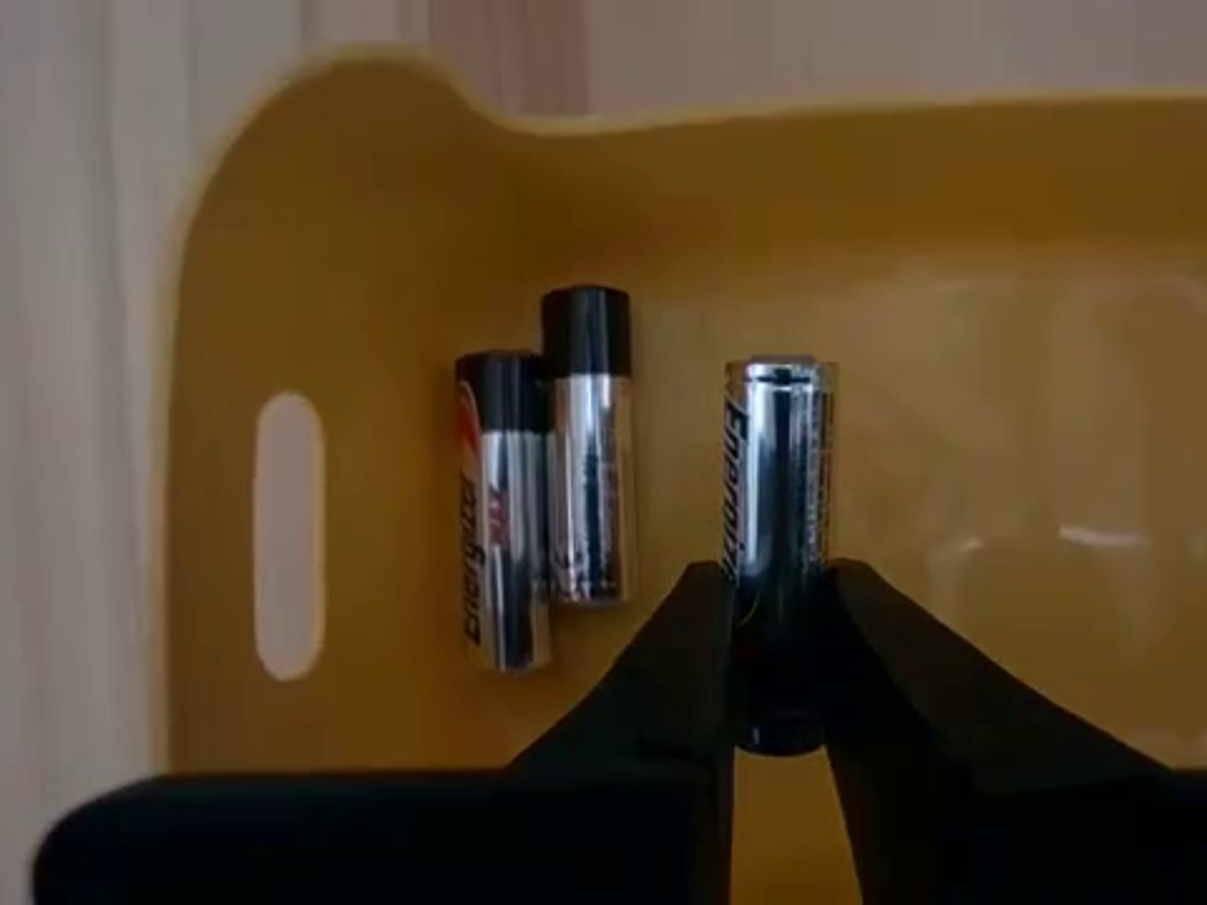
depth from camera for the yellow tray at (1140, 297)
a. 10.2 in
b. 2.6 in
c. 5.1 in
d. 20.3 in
c
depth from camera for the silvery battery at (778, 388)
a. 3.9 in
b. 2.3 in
a
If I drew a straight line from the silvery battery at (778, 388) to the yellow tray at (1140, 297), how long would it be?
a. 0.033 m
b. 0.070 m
b
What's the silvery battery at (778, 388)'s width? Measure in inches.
0.5 in
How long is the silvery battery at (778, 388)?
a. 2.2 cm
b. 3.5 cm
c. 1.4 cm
b
